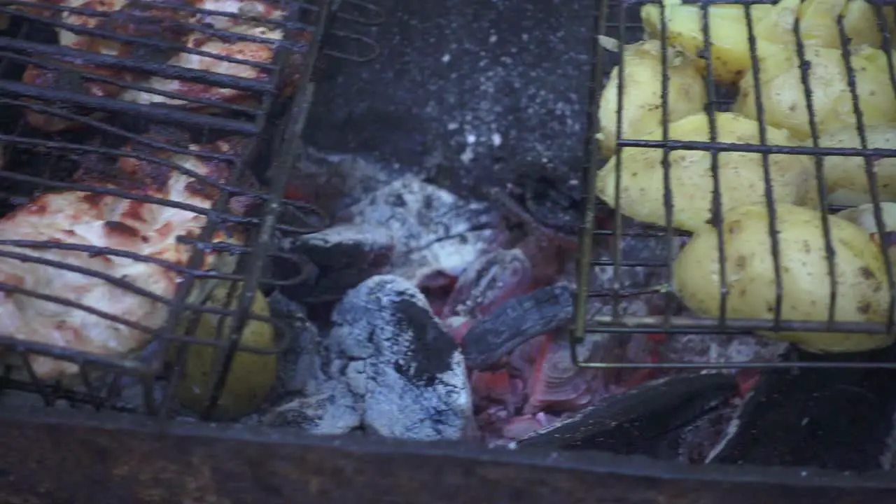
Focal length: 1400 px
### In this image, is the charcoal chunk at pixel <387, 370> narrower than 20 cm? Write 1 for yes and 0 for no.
1

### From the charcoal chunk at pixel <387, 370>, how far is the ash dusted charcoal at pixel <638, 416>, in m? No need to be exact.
0.10 m.

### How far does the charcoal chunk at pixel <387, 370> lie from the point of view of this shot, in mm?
565 mm.

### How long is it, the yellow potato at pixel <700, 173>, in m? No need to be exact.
0.08 m.

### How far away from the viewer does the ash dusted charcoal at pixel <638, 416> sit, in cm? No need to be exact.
53 cm.

